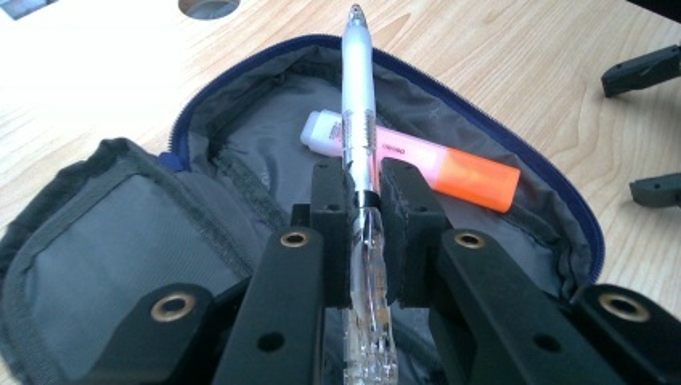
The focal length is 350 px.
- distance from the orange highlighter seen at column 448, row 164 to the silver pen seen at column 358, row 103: 8.5 centimeters
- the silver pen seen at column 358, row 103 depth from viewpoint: 11.9 centimeters
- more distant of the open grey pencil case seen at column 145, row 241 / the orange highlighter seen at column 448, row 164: the orange highlighter
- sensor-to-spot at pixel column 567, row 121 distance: 24.1 centimeters
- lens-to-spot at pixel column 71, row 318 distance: 14.5 centimeters
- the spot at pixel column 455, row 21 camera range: 28.4 centimeters
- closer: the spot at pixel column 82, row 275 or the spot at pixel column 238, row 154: the spot at pixel column 82, row 275
